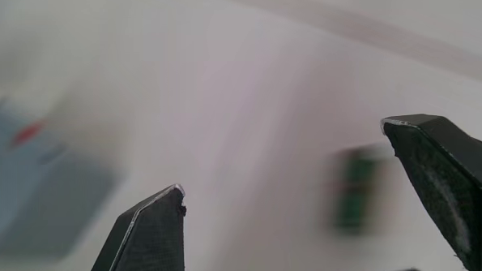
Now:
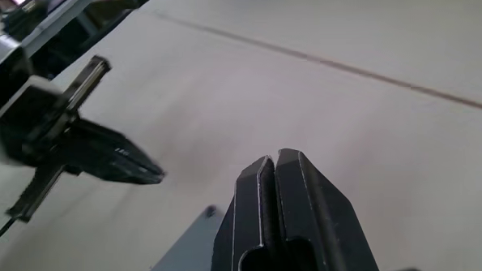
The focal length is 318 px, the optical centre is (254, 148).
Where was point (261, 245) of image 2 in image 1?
on the gripper
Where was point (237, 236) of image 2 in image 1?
on the gripper
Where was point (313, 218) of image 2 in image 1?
on the gripper
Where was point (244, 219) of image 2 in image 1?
on the gripper
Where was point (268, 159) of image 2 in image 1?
on the gripper
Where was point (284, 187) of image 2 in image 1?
on the gripper
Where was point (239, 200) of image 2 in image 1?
on the gripper
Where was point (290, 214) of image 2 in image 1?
on the gripper
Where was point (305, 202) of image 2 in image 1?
on the gripper
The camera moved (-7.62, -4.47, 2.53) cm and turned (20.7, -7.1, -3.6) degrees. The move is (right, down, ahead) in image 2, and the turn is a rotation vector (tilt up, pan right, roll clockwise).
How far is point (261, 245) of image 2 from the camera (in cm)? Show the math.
In image 1: it moves with the camera, so can't triangulate
Estimated depth: about 6.3 cm
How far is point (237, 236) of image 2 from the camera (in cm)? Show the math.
In image 1: it moves with the camera, so can't triangulate
Estimated depth: about 6.8 cm
